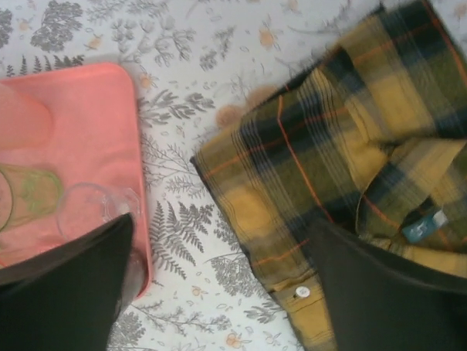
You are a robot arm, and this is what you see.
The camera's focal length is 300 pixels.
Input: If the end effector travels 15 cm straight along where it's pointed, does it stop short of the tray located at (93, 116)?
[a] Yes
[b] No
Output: a
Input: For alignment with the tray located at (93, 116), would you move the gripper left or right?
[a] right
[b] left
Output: b
